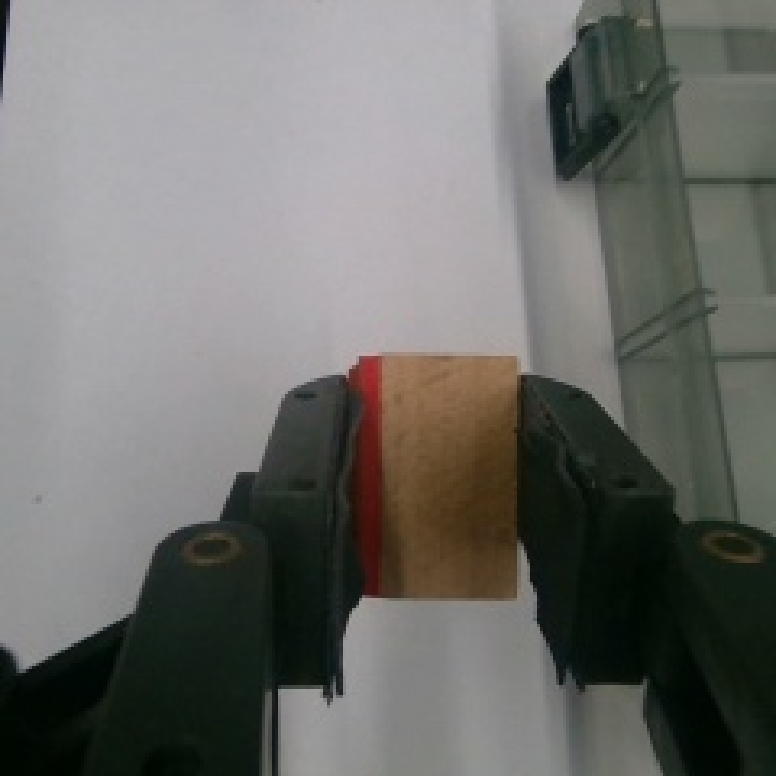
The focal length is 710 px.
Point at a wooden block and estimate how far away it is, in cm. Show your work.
Location: (444, 409)
Opposite edges: (434, 357), (434, 596)
Size in the image = 596 - 357 = 239 px
Actual size ≈ 2.9 cm
Depth = focal length · actual size / size in the image = 710 · 2.9 / 239 = 8.6 cm
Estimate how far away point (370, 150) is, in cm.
17.9
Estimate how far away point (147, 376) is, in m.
0.161
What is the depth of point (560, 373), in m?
0.172
